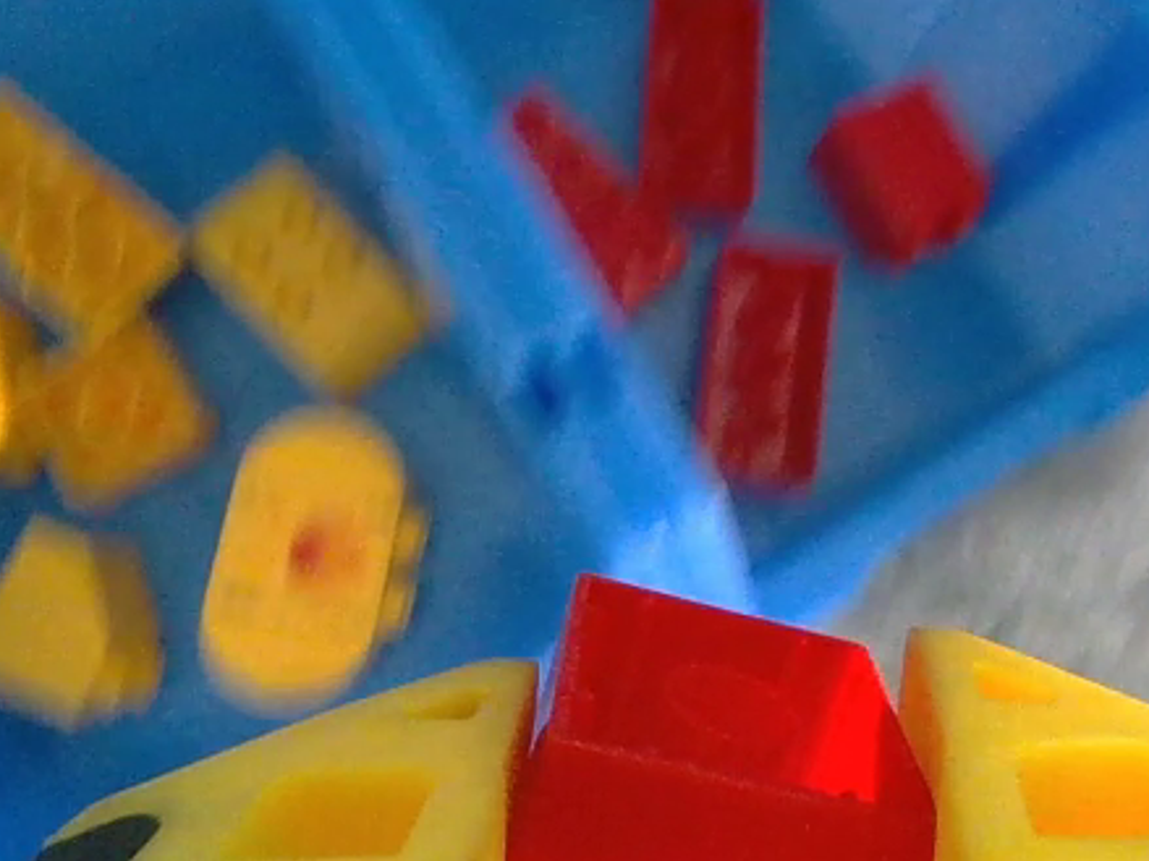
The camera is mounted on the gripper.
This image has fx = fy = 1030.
For a person standing where the camera is and facing the same way, which hand, left or right, is nearer to the yellow plastic brick at 318,283? Answer: left
Measuring in pixels up from the bottom edge of the photo, is the red lego at 723,794 at a lesser height than the yellow plastic brick at 318,283? Answer: yes
Which side of the frame should the arm head for if it wants to touch the yellow plastic brick at 318,283: right or left? Answer: left
Reading the photo row by row from the top, which of the red lego at 723,794 or the yellow plastic brick at 318,283 would you reach first? Answer: the yellow plastic brick
